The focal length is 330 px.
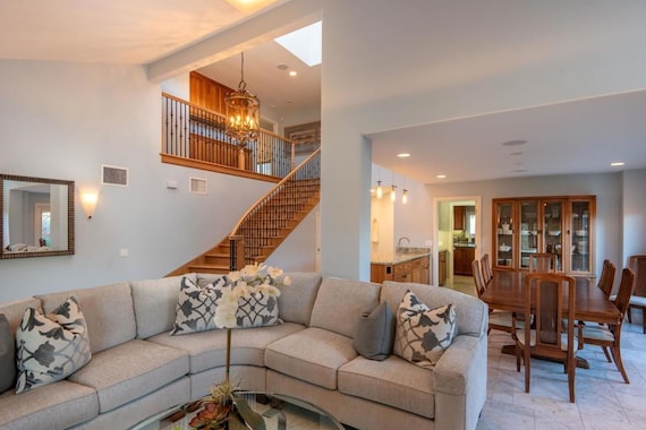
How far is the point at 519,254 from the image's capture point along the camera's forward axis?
6056mm

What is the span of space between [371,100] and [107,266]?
410 centimetres

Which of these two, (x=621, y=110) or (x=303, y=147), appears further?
(x=303, y=147)

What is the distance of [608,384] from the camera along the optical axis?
3085 millimetres

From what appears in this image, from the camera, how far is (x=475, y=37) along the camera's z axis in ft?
9.19

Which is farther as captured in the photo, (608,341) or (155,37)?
(155,37)

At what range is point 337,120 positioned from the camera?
355cm

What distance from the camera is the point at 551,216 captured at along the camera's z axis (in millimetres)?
5897

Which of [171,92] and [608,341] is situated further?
[171,92]

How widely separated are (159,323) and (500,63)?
11.6ft

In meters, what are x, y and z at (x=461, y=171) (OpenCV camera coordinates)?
(2.20, -0.69, 5.40)

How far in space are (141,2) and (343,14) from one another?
1995 mm

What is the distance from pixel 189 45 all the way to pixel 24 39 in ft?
6.19

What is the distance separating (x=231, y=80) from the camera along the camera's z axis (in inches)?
307

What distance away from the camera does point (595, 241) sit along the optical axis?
5.61 m

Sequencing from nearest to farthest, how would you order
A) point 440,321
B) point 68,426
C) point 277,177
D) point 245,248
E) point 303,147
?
point 68,426 < point 440,321 < point 245,248 < point 277,177 < point 303,147

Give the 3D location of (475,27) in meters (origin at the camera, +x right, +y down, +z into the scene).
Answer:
(1.25, -1.54, 2.81)

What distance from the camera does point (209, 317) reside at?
2851 mm

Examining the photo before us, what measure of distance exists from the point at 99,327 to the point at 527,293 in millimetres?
3382

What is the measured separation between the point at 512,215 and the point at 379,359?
494cm

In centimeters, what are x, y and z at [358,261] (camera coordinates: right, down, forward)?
(36, 48, 340)

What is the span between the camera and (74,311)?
2.21 m

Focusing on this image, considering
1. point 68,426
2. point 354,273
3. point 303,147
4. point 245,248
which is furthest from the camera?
point 303,147
